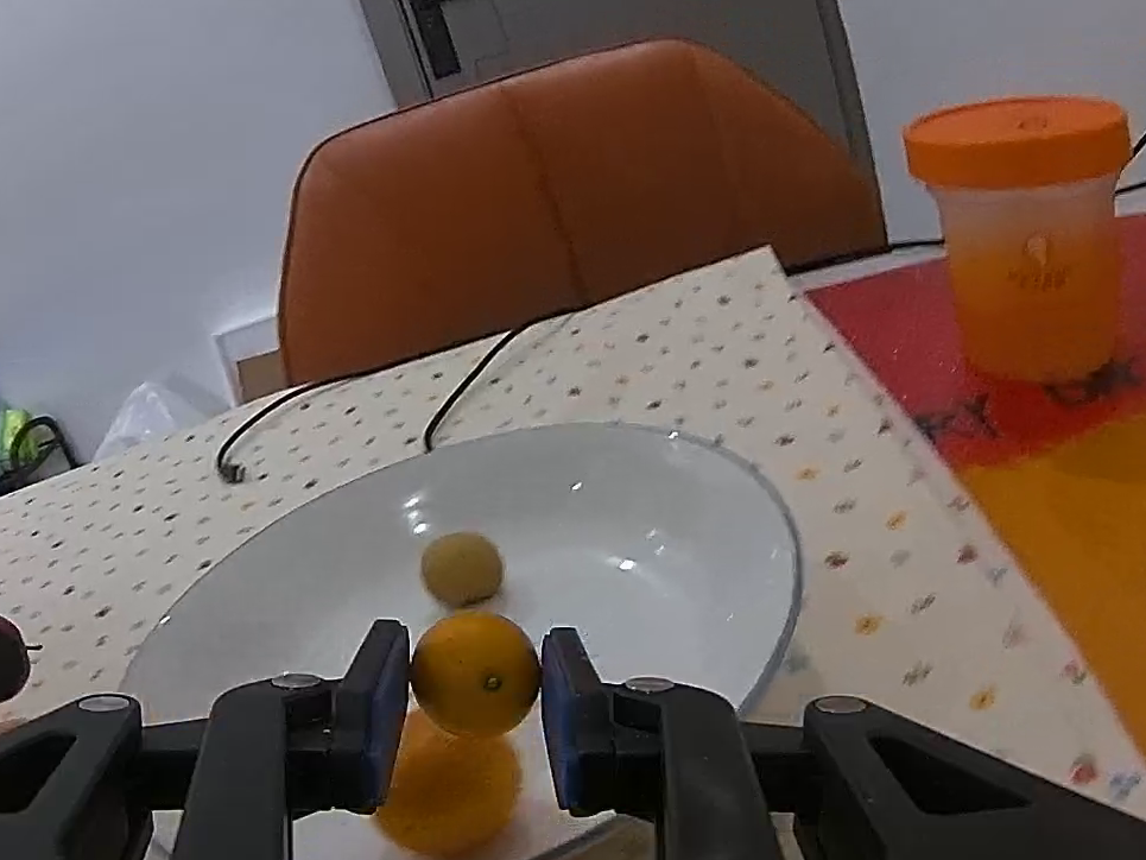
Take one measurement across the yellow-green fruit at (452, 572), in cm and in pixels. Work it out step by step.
Physical size: about 2.8 cm
Opposite edges: (423, 582), (500, 556)
Size in pixels = sqrt((500 - 423)^2 + (582 - 556)^2) = 81 px
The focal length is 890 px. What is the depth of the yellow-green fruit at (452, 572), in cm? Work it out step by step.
Distance = focal length * physical size / size in pixels = 890 * 2.8 / 81 = 30.8 cm
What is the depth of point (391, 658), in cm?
12.1
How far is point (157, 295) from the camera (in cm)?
180.1
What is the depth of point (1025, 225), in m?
0.29
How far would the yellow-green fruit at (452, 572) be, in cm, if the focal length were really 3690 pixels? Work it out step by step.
Distance = focal length * physical size / size in pixels = 3690 * 2.8 / 81 = 127.6 cm
